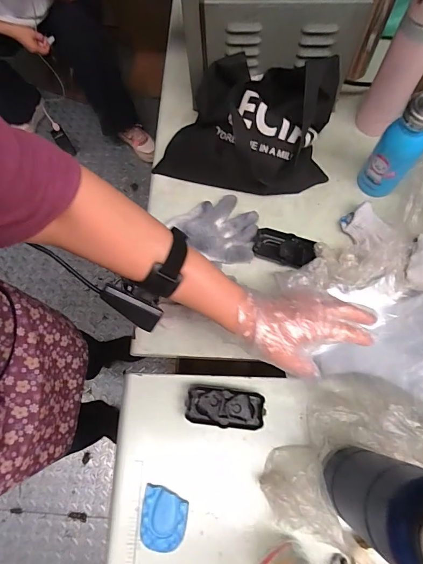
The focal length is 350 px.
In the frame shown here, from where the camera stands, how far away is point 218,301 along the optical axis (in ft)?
1.257

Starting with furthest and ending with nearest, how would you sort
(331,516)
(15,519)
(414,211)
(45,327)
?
(15,519) → (45,327) → (414,211) → (331,516)

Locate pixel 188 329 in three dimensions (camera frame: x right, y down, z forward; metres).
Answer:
(-0.038, 0.077, 0.567)

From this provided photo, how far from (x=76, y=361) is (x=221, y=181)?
47.0cm

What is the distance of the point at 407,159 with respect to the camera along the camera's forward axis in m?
0.540

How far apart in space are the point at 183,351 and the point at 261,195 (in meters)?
0.313

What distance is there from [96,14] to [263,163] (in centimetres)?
122.9

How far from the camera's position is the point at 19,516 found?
115.6cm

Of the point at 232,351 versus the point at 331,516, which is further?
the point at 232,351

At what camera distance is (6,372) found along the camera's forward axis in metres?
0.581

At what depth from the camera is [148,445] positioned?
1.670ft

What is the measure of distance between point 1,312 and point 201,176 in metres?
0.402

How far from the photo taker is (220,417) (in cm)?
50.5

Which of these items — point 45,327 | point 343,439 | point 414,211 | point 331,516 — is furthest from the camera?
point 45,327

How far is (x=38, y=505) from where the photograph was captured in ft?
3.811

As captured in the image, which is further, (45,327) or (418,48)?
(45,327)

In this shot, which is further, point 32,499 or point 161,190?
point 32,499

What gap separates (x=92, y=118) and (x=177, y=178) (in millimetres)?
1317

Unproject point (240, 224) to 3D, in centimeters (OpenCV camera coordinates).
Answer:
(5.0, -9.9, 60.2)

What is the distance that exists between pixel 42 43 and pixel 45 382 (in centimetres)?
133.2

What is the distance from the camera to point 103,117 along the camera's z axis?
1.749 meters

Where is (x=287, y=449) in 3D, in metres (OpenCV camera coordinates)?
(0.109, 0.239, 0.499)

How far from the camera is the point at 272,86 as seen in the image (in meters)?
0.569
